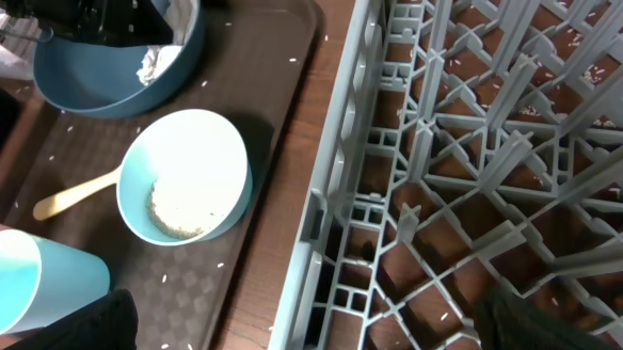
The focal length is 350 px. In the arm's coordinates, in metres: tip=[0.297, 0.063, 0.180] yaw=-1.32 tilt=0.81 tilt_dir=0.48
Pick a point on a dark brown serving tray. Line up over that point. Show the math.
Dark brown serving tray: pixel (242, 84)
Spot straight below the gripper: (355, 317)
Error right in the picture: about -0.105 m
Error up in the picture: about 0.227 m
Picture right, in the arm's axes = (cos(yaw), sin(yaw)) = (cos(-1.32), sin(-1.32)) = (0.248, -0.969)
Picture up, in the arm's axes = (-sin(yaw), cos(yaw)) = (0.969, 0.248)
Move = error right * picture right + error up * picture up = -0.105 * (0.248, -0.969) + 0.227 * (0.969, 0.248) = (0.194, 0.158) m
Target = tip + move = (0.297, 0.063) + (0.194, 0.158) = (0.491, 0.221) m
Length of the move = sqrt(0.194^2 + 0.158^2) = 0.250 m
Already lined up (within 0.02 m)? 0.250 >= 0.02, so no
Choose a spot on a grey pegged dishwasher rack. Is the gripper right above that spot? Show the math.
Grey pegged dishwasher rack: pixel (564, 147)
Spot straight below the gripper: (355, 317)
Error right in the picture: about 0.163 m
Error up in the picture: about 0.119 m
Picture right, in the arm's axes = (cos(yaw), sin(yaw)) = (cos(-1.32), sin(-1.32)) = (0.248, -0.969)
Picture up, in the arm's axes = (-sin(yaw), cos(yaw)) = (0.969, 0.248)
Move = error right * picture right + error up * picture up = 0.163 * (0.248, -0.969) + 0.119 * (0.969, 0.248) = (0.156, -0.128) m
Target = tip + move = (0.297, 0.063) + (0.156, -0.128) = (0.453, -0.065) m
Length of the move = sqrt(0.156^2 + (-0.128)^2) = 0.202 m
Lined up (within 0.02 m)? 0.202 >= 0.02, so no
